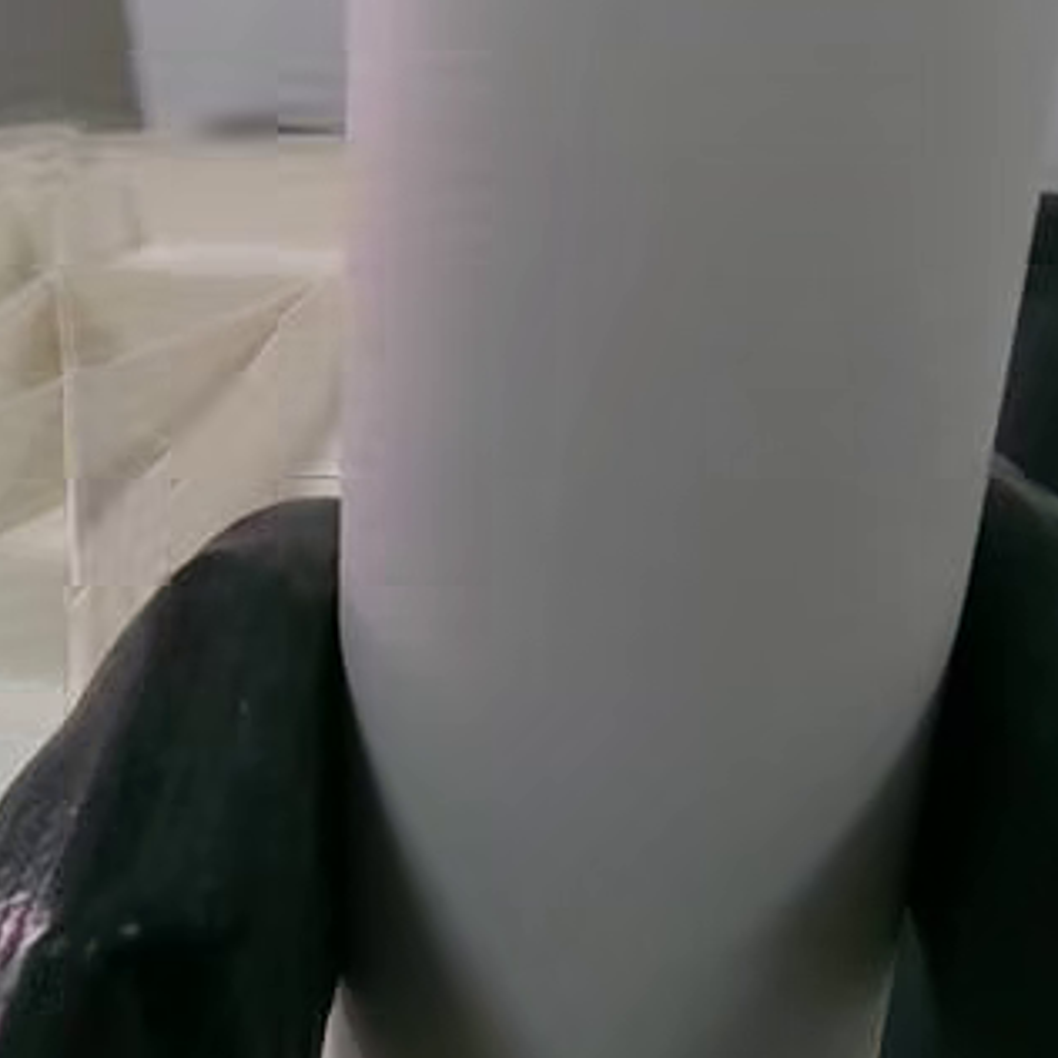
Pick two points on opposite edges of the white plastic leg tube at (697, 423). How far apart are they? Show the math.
Actual size: about 3.1 cm
Opposite edges: (350, 416), (989, 430)
Size in pixels = sqrt((989 - 350)^2 + (430 - 416)^2) = 639 px
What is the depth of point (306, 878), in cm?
6.4
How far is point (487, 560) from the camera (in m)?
0.062
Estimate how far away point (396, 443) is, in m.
0.064
